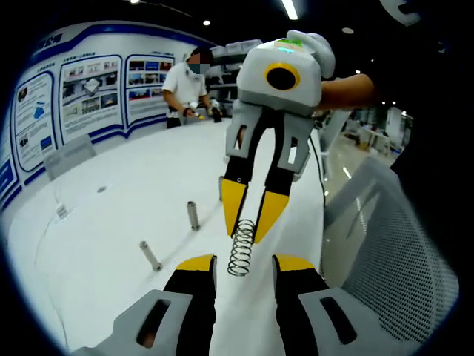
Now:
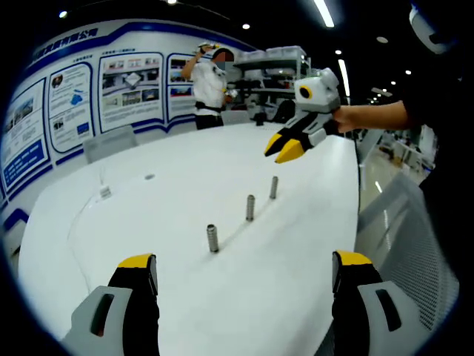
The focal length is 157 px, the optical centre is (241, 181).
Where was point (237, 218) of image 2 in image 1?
[183, 227]
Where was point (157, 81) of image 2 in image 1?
[115, 85]
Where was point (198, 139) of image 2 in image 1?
[152, 143]
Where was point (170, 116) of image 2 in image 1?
[129, 121]
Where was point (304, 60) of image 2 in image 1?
hidden
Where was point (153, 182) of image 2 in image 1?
[106, 194]
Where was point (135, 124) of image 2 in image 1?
[95, 133]
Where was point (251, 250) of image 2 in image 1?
hidden
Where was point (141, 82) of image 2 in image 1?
[100, 88]
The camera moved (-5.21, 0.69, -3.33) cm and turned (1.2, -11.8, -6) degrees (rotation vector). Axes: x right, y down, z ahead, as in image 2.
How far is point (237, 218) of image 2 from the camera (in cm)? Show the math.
In image 1: (183, 227)
Lens distortion: too large to triangulate
Depth by eye ~ 32.2 cm
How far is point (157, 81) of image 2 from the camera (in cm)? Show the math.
In image 1: (115, 85)
Lens distortion: too large to triangulate
Depth by eye ~ 162.4 cm
